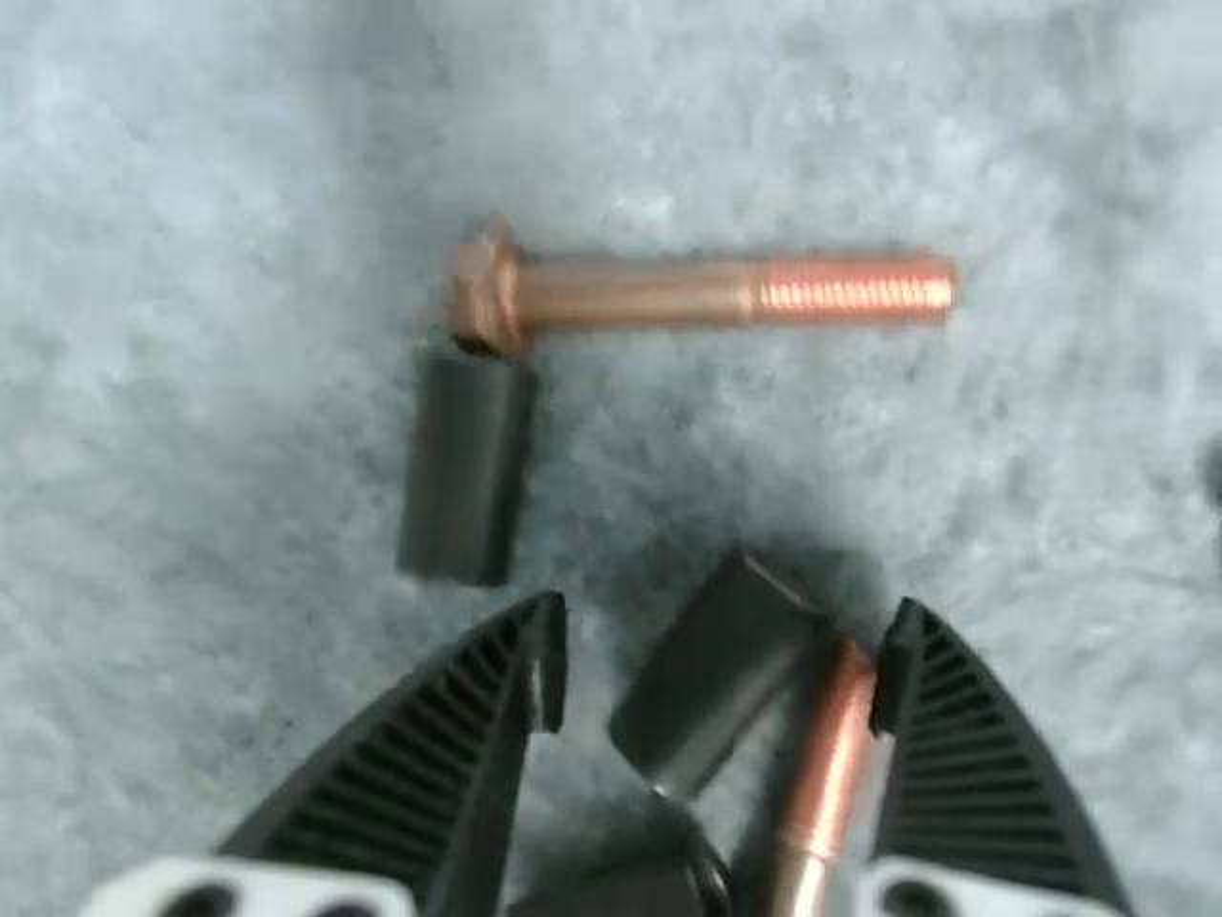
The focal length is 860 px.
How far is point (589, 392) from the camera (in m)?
0.139
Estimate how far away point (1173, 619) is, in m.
0.117
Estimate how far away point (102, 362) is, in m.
0.163
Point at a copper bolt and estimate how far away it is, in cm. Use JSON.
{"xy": [821, 801], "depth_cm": 12.3}
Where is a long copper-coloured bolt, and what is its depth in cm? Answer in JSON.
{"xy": [510, 297], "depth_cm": 13.2}
